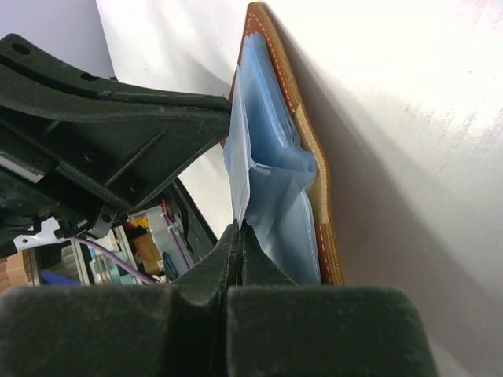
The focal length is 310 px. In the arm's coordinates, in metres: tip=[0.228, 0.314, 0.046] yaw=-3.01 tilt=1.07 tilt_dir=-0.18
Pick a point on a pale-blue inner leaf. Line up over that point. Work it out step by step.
Pale-blue inner leaf: at (267, 157)
Where the gripper would land: (294, 209)
Error right in the picture ~ 0.014 m, ignoring height (the point only appears left of the landing spot because of the viewpoint)
Error up in the picture ~ 0.045 m
Picture right, in the arm's axes = (cos(yaw), sin(yaw)) = (cos(-3.01), sin(-3.01)) = (-0.991, -0.131)
Picture up, in the arm's axes = (-sin(yaw), cos(yaw)) = (0.131, -0.991)
Move = error right * picture right + error up * picture up = 0.014 * (-0.991, -0.131) + 0.045 * (0.131, -0.991) = (-0.008, -0.046) m
Target = tip + move = (0.228, 0.314) + (-0.008, -0.046) = (0.220, 0.268) m
Distance to move = sqrt((-0.008)**2 + (-0.046)**2) = 0.047 m
Lined up already (within 0.02 m)? 0.047 >= 0.02, so no
